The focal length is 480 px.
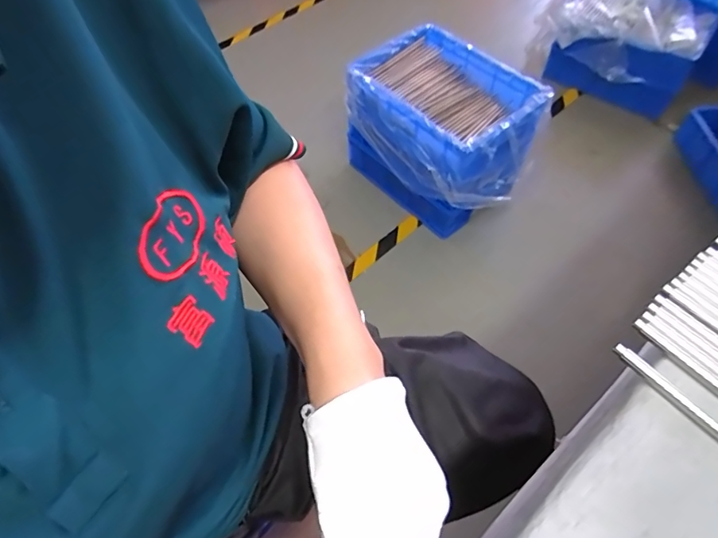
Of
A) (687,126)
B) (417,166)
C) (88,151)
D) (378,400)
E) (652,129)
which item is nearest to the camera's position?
(88,151)

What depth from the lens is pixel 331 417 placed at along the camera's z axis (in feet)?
0.765

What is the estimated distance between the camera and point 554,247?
1.369 meters

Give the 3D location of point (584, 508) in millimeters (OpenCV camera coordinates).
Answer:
(111, 117, 234)

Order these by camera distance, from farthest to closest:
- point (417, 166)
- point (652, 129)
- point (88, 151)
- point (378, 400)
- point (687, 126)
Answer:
point (652, 129), point (687, 126), point (417, 166), point (378, 400), point (88, 151)

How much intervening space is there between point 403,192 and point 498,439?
923 mm

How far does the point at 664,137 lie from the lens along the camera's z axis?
1.442 meters

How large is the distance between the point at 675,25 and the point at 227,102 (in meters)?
1.481

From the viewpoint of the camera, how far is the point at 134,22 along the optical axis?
200mm

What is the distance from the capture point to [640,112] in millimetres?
1480

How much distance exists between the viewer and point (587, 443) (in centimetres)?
26.4

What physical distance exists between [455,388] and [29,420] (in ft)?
1.266

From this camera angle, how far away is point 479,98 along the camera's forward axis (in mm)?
1172

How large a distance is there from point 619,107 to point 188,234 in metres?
1.666

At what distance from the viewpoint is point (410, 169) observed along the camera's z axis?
3.686 feet

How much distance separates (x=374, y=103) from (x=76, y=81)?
101.0cm

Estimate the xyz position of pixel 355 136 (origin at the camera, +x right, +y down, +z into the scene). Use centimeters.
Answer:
(-0.9, -35.2, 126.9)

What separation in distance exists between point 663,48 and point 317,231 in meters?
1.397

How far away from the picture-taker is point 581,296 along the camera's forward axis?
1.309 meters

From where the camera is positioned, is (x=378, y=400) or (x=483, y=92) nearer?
(x=378, y=400)

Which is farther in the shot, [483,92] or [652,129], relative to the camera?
[652,129]

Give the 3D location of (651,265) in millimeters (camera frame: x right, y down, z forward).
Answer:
(737, -8, 1211)
